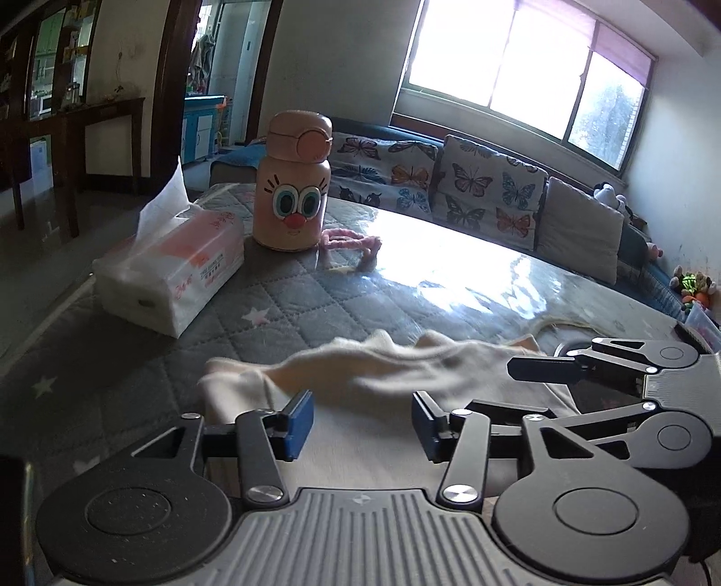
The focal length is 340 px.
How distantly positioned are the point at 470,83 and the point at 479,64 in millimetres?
192

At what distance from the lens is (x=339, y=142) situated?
157.9 cm

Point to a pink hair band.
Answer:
[351,243]

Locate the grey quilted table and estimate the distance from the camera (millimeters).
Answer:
(292, 310), 289 millimeters

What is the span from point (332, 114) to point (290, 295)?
180.5 centimetres

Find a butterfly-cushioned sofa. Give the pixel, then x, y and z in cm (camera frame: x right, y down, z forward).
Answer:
(487,198), at (65.3, -62.5, 160.6)

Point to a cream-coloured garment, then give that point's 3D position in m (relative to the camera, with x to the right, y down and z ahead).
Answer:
(360, 374), at (-0.002, 0.037, 0.209)

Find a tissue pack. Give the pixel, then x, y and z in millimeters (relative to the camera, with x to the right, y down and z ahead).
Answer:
[171, 276], at (-133, -28, 203)

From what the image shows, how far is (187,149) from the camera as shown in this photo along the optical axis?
2536 mm

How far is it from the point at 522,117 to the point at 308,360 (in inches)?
112.39

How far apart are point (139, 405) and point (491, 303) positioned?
369mm

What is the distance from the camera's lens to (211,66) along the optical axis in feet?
9.016

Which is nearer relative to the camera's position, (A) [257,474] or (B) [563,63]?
(A) [257,474]

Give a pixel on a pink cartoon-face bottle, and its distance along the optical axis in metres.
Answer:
(292, 198), 0.320 metres

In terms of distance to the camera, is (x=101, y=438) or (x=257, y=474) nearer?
(x=257, y=474)

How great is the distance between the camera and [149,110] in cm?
167.4

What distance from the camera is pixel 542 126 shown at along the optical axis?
7.003 feet

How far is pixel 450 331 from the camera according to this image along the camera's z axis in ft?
1.039

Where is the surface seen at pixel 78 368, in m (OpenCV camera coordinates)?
(-0.210, 0.039, 0.178)

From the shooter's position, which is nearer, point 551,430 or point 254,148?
point 551,430

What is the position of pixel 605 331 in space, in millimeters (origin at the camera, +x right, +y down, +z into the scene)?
(361, 23, 404)

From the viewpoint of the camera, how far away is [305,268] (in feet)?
1.138

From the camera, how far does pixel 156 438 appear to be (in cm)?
7.5
